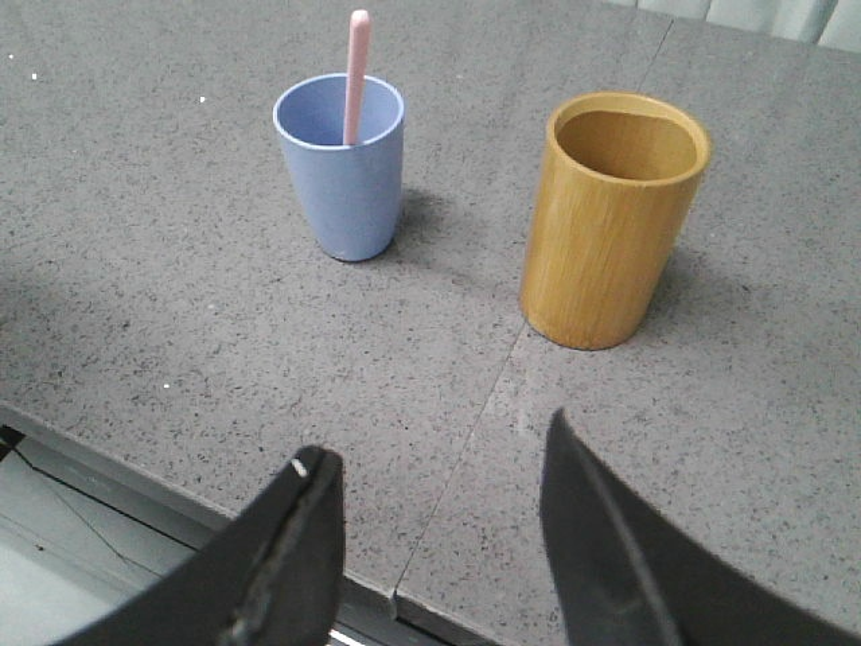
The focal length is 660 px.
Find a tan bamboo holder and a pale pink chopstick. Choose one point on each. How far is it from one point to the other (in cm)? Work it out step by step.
Tan bamboo holder: at (626, 155), depth ≈ 38.5 cm
Pale pink chopstick: at (363, 32), depth ≈ 28.1 cm
Difference in the image plane ≈ 14.5 cm
Depth difference = 38.5 − 28.1 = 10.4 cm
Total distance = √(difference in the image plane² + depth difference²) = √(14.5² + 10.4²) = 17.8 cm
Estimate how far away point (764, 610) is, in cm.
6.5
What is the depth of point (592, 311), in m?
0.384
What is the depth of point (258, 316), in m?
0.431
